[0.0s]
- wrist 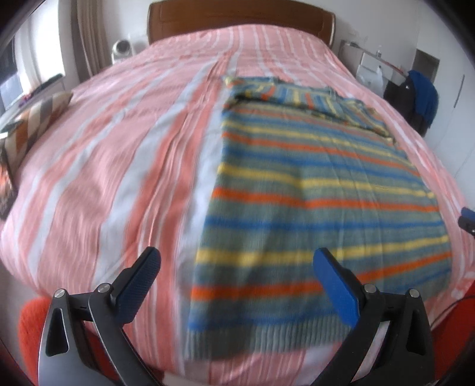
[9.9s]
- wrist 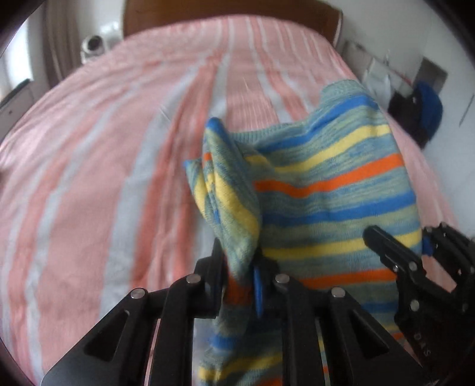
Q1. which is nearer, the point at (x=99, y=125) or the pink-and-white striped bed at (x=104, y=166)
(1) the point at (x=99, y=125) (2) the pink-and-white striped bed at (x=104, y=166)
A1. (2) the pink-and-white striped bed at (x=104, y=166)

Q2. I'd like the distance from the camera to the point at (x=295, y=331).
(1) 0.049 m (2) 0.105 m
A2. (1) 0.049 m

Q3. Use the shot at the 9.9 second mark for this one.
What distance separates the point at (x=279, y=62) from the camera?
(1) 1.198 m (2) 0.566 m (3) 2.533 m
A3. (2) 0.566 m

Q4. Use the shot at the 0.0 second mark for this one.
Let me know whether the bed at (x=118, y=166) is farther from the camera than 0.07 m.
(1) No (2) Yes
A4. (2) Yes

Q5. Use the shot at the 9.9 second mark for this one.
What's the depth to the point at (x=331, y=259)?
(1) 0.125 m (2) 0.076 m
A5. (1) 0.125 m

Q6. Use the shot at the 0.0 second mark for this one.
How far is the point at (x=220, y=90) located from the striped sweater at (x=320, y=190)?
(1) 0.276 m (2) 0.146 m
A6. (1) 0.276 m

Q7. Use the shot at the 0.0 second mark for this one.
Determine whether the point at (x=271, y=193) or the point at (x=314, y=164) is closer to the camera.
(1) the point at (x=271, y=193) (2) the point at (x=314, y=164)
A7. (1) the point at (x=271, y=193)

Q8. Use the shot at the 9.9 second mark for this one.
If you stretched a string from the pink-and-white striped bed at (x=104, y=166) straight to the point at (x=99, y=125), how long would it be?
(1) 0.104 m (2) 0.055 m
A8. (1) 0.104 m

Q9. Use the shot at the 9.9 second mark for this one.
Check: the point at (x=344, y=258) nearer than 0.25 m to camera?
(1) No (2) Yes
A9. (2) Yes

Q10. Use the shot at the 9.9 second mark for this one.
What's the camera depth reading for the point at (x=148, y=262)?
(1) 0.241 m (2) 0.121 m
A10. (2) 0.121 m

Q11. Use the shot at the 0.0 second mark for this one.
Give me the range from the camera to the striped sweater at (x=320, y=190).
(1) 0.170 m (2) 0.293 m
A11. (1) 0.170 m

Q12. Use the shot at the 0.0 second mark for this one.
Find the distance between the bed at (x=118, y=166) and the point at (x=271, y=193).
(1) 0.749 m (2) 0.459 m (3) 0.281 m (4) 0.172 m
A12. (4) 0.172 m

